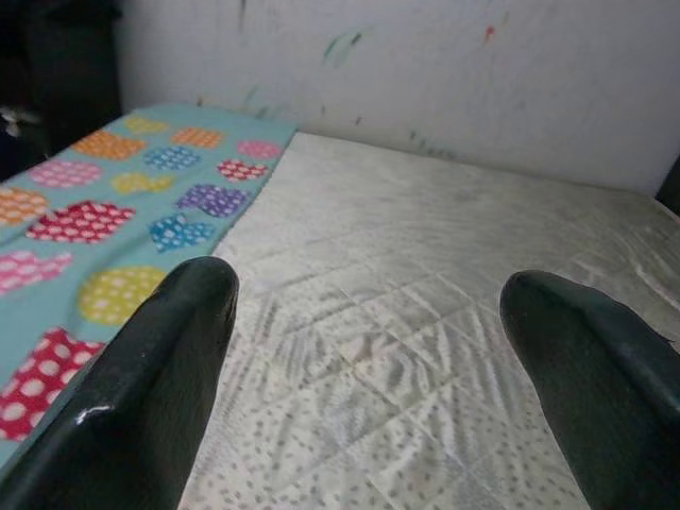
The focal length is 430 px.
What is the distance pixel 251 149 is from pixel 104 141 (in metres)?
0.37

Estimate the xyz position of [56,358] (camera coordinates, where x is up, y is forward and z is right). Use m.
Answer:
(-0.129, 0.530, -0.355)

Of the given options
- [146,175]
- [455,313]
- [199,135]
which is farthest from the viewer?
[199,135]

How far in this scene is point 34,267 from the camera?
66.7 centimetres

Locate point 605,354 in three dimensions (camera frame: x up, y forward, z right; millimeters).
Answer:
(-16, 68, 42)

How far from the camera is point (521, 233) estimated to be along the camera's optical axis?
3.496ft

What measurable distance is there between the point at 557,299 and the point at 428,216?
3.280 ft

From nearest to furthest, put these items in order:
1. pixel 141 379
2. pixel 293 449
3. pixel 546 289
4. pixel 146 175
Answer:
pixel 141 379
pixel 546 289
pixel 293 449
pixel 146 175

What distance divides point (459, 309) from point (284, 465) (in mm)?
417

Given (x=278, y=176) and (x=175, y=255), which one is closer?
(x=175, y=255)

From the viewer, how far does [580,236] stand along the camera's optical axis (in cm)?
111.3

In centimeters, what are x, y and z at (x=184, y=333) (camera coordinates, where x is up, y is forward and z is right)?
(-1.3, 7.1, -2.6)

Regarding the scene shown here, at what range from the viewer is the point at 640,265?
3.382ft

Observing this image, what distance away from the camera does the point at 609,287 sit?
0.92m

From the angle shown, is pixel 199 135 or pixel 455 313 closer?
pixel 455 313

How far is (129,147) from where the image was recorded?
1.09 meters

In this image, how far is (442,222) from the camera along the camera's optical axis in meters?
1.04

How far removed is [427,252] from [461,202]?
1.072ft

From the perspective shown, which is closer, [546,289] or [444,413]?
[546,289]

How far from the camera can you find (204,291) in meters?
0.08

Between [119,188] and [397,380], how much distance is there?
716mm

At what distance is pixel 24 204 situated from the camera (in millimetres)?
809

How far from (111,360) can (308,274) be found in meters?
0.72
